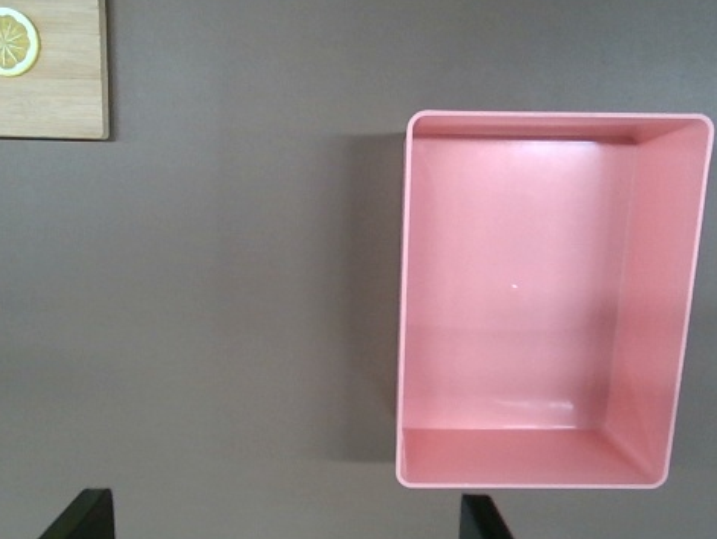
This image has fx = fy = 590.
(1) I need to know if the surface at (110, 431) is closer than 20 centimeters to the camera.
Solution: No.
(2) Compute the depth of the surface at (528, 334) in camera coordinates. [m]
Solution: 0.599 meters.
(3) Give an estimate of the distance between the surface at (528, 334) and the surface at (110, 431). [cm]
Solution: 44.4 centimeters.
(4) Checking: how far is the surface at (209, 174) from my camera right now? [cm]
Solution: 56.2 centimeters.
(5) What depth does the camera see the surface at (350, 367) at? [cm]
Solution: 59.8 centimeters.
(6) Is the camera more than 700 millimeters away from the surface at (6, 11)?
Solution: No.
